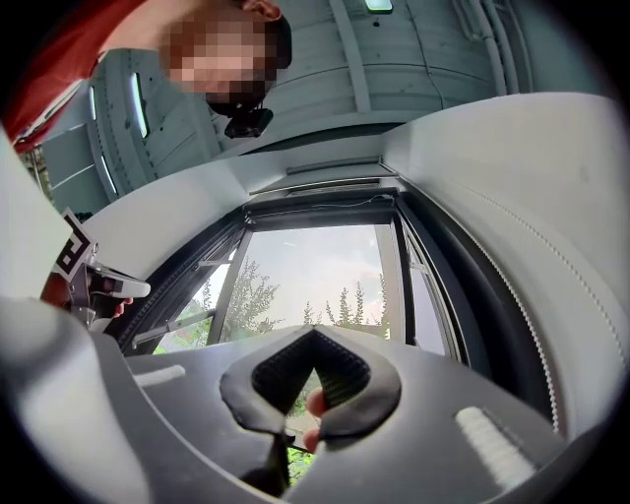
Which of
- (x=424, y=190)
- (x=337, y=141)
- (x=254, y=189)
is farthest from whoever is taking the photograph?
(x=337, y=141)

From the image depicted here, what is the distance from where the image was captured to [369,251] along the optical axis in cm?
51.8

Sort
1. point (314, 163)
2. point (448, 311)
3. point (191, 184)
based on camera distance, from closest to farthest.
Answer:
point (448, 311)
point (191, 184)
point (314, 163)

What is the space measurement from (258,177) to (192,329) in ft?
2.729

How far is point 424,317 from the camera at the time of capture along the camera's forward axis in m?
0.298

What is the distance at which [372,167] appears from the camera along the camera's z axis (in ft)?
2.768

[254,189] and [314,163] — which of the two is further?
[314,163]

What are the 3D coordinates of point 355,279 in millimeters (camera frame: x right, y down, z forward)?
(141, 90, 480)

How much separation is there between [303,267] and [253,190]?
55.8 centimetres

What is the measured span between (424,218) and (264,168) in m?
0.915

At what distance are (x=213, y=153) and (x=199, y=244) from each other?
1.709 m

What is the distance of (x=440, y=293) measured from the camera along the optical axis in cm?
19.1

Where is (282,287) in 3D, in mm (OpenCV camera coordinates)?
(-113, 131, 532)

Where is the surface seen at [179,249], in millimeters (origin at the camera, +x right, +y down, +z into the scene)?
(-451, -8, 410)

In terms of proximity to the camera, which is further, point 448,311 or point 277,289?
point 277,289

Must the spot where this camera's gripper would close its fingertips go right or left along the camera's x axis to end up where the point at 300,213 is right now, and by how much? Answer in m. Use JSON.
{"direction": "left", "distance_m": 0.044}

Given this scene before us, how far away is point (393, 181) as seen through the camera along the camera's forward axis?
631 mm

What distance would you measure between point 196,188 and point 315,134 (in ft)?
3.486

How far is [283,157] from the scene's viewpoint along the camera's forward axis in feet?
3.546

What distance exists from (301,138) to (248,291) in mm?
1271

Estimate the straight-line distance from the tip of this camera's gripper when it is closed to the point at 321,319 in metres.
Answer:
0.373

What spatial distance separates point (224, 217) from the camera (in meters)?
0.604

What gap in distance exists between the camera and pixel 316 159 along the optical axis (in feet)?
3.598

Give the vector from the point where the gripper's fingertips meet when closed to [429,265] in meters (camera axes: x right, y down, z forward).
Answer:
(0.221, -0.028, 0.128)

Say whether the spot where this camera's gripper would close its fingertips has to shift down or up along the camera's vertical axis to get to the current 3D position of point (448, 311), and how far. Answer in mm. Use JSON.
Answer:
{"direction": "down", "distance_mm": 32}

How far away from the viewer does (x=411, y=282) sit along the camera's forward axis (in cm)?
37.7
